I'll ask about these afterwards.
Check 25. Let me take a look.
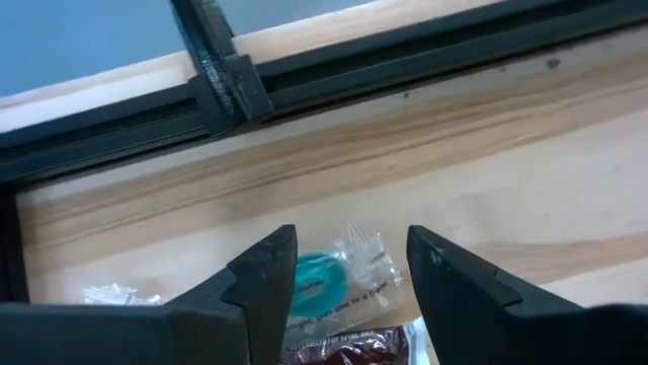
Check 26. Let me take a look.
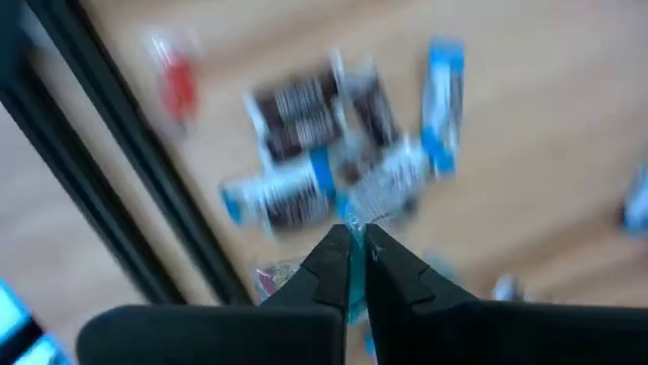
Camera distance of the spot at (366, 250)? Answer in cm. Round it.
Roughly 9 cm from the viewpoint.
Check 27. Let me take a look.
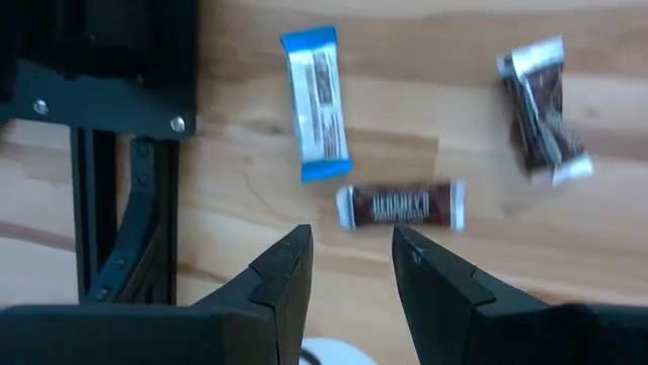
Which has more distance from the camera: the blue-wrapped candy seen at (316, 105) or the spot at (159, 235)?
The spot at (159, 235) is further.
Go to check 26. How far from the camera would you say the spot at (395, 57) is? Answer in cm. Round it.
Approximately 25 cm.
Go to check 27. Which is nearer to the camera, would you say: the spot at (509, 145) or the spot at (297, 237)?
The spot at (297, 237) sits closer.
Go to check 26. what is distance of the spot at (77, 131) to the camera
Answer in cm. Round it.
Looks like 25 cm.
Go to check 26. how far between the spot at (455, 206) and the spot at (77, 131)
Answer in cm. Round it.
31 cm
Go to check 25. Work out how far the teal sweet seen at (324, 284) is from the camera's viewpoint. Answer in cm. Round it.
Somewhere near 13 cm.
